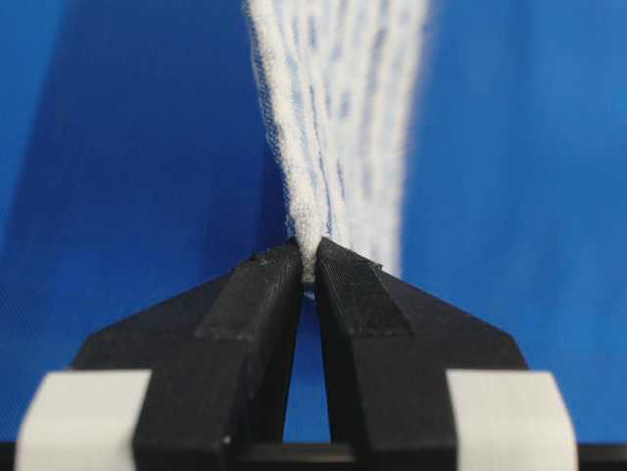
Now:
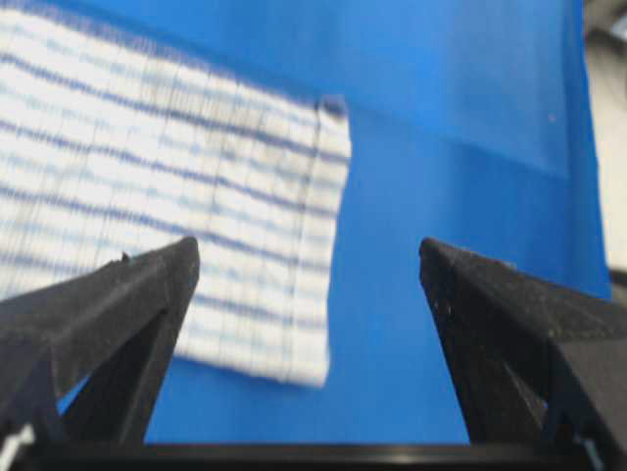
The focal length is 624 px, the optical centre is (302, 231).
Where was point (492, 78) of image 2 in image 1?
out of view
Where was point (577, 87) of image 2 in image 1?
out of view
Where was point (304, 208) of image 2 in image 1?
out of view
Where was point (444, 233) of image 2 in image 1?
out of view
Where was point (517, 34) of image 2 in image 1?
out of view
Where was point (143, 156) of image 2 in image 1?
out of view
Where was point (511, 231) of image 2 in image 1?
out of view
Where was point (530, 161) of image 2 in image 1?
out of view
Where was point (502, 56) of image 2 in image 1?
out of view
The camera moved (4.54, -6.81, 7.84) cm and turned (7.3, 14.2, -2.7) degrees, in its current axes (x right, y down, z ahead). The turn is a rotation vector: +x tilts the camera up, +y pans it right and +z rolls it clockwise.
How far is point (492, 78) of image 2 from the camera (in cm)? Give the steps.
In image 1: out of view, so can't triangulate
Depth ≈ 37.9 cm
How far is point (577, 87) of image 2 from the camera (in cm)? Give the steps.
In image 1: out of view, so can't triangulate
Depth ≈ 39.7 cm
